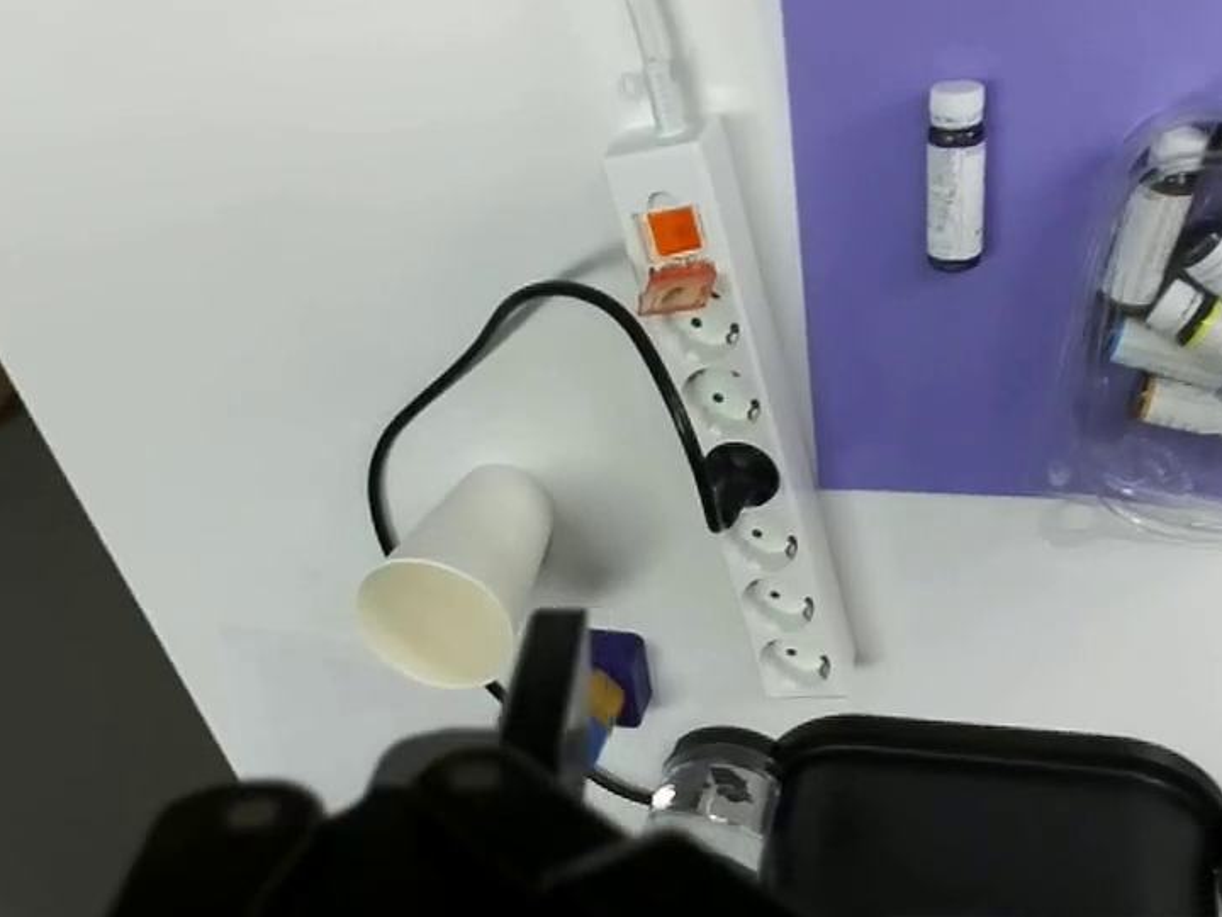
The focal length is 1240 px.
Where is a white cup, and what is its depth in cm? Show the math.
Location: (493, 539)
Edges: (392, 668), (552, 504)
Size in pixels = sqrt((552 - 392)**2 + (668 - 504)**2) = 229 px
Real size ~ 13.0 cm
Depth = focal length * real size / size in pixels = 1240 * 13.0 / 229 = 70.4 cm
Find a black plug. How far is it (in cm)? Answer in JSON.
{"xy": [739, 476], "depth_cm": 62.6}
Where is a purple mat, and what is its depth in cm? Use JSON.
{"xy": [912, 393], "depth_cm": 62.6}
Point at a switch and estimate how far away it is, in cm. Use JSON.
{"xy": [672, 228], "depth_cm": 56.1}
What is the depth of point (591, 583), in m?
0.756
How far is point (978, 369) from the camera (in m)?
0.610
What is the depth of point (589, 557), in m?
0.745
